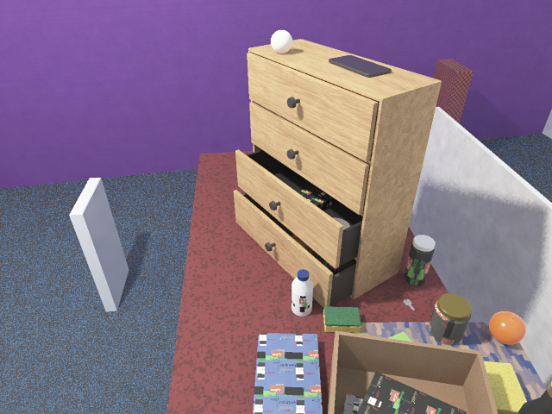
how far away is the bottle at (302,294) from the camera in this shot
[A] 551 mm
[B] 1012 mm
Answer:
B
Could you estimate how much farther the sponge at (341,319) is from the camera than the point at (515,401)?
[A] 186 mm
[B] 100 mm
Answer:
A
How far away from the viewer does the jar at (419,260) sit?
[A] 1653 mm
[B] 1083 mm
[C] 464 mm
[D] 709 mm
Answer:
B
